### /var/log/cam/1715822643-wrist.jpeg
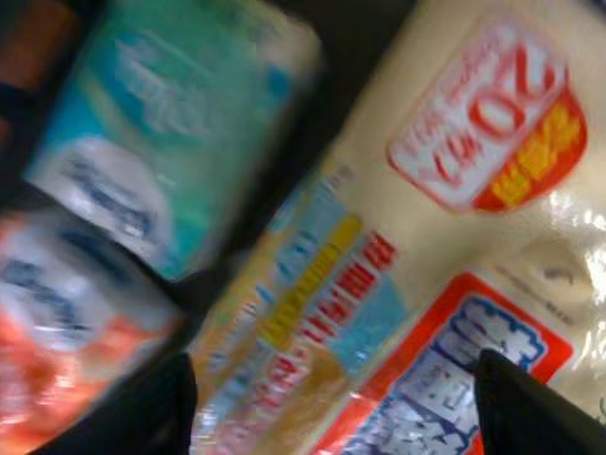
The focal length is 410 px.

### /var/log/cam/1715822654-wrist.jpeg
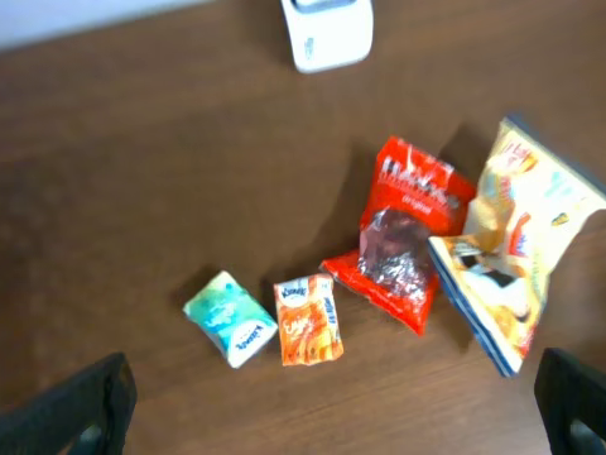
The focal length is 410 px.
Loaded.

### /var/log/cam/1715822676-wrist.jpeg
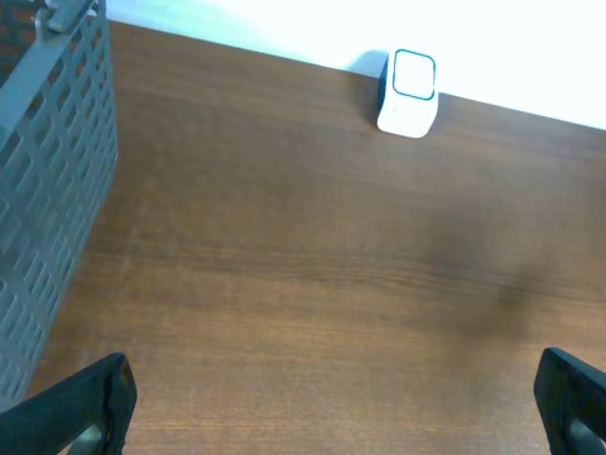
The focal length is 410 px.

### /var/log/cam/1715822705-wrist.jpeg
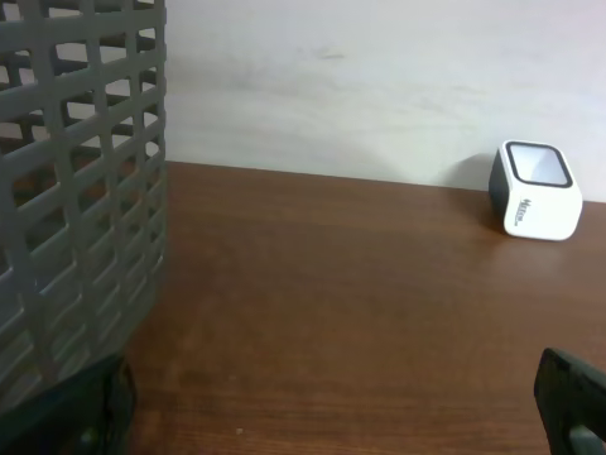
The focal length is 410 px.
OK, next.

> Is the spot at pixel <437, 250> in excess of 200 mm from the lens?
Yes
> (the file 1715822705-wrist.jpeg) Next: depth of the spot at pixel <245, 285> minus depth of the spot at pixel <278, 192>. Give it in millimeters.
-173 mm
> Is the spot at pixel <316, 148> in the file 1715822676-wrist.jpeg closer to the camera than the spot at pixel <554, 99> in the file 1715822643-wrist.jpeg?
No
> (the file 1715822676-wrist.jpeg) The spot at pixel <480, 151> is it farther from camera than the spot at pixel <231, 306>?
Yes
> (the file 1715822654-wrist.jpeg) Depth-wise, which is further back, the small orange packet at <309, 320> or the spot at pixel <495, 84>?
The spot at pixel <495, 84>
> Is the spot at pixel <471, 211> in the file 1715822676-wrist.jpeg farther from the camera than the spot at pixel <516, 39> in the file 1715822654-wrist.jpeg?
Yes
